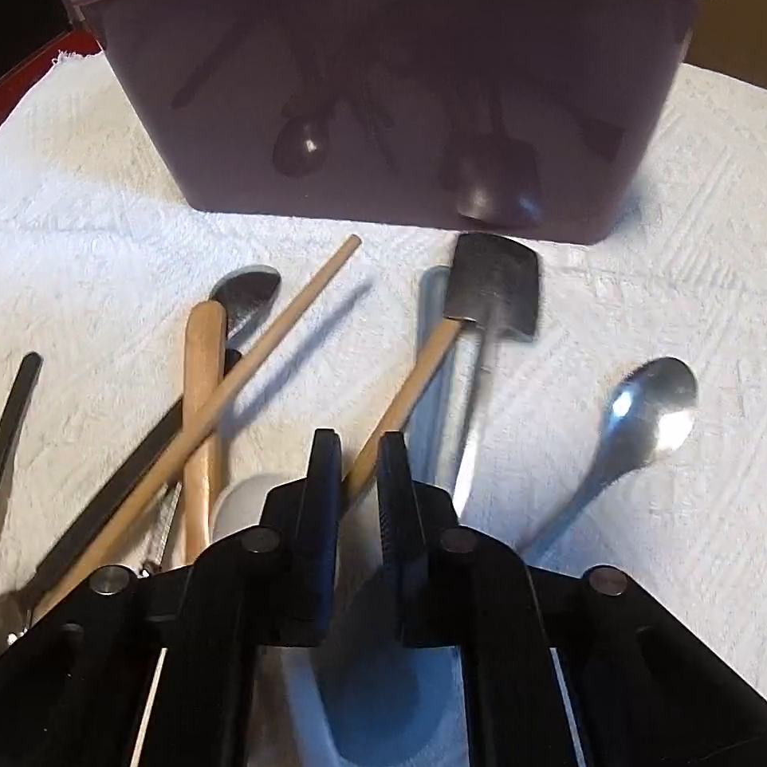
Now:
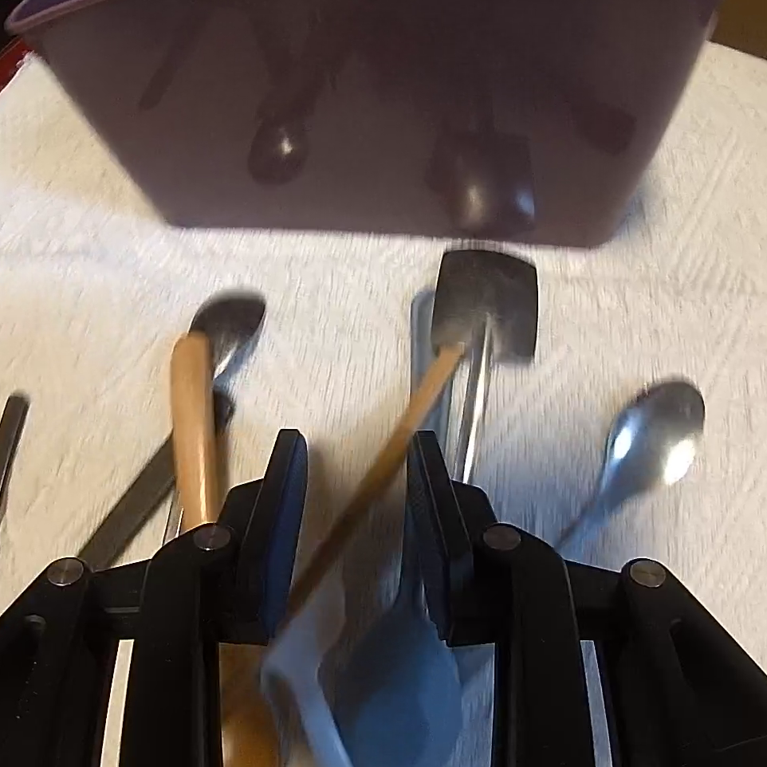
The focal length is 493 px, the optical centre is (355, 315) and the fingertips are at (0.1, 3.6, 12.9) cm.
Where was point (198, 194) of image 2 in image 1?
[224, 183]
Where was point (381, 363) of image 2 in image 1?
[388, 336]
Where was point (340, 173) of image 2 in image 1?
[358, 167]
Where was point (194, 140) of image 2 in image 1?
[226, 124]
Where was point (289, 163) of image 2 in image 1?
[312, 159]
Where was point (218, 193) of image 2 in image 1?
[243, 182]
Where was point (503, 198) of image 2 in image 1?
[508, 198]
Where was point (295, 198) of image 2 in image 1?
[315, 189]
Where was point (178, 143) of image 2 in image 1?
[211, 126]
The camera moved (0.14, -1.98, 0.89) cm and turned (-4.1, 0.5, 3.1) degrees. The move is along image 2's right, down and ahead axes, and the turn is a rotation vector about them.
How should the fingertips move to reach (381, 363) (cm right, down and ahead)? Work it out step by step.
Same point in image 1: (388, 336)
Lens distortion: small
Corrected for the turn = (388, 336) rotated by (4.1, -0.5, -3.1) degrees = (384, 299)
Shift in y = 299 - 363 = -64 px
Pixels from centre = 299 - 315 = -16 px
Depth = (focal length * move down - pixels from centre * move ahead) / shift = (493 * (-1.98) - (-16) * 0.89) / (-64) = (-976.14 - (-14.24)) / (-64) = -961.9 / (-64) = 15.0 cm
Right of the camera = (x - centre x) * depth / focal length = (381 - 355) * 15.0 / 493 = 0.8 cm
Down from the camera = (y - centre y) * depth / focal length = (363 - 315) * 15.0 / 493 = 1.5 cm
Offset = (right, down, depth) - fingertips = (0.8, 1.5, 15.0) - (0.1, 3.6, 12.9) = (0.7, -2.1, 2.1) cm
If I closed now, would that point be between the fingertips? no
